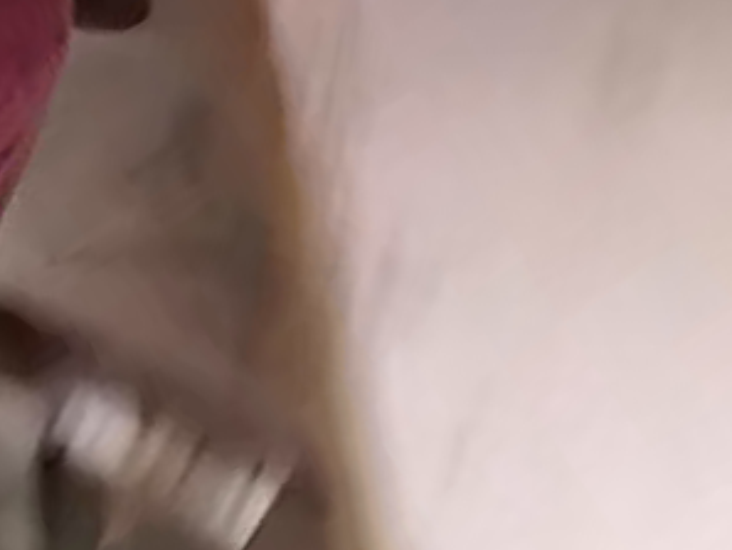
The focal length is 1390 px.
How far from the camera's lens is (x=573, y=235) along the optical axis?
0.897ft

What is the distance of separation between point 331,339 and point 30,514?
0.634ft

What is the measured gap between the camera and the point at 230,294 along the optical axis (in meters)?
1.135

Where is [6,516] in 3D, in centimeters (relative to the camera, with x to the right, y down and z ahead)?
(-11.0, 7.4, 42.3)

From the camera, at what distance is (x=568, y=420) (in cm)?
25.0

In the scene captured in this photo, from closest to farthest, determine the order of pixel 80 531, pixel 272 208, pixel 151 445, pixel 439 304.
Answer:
pixel 439 304
pixel 151 445
pixel 80 531
pixel 272 208

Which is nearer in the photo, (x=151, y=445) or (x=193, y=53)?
(x=151, y=445)

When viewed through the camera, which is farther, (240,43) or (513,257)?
(240,43)

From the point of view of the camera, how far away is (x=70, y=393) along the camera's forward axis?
1.305ft

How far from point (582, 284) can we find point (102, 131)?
0.952m

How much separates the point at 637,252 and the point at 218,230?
89.3 centimetres

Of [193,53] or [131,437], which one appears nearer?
[131,437]

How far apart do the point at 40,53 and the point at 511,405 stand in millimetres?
498

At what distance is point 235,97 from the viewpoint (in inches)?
46.29

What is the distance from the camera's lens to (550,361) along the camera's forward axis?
10.13 inches

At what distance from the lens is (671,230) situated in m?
0.278

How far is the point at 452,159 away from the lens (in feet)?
0.908

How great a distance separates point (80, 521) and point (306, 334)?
192 mm

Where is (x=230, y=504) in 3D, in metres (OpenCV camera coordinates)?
(-0.037, 0.063, 0.383)

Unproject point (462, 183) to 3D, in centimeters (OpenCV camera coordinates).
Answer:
(1.9, -1.8, 27.3)

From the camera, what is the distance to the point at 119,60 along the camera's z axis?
1.192 meters

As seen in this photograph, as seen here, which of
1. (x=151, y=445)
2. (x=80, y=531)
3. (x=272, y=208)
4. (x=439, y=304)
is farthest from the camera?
(x=272, y=208)
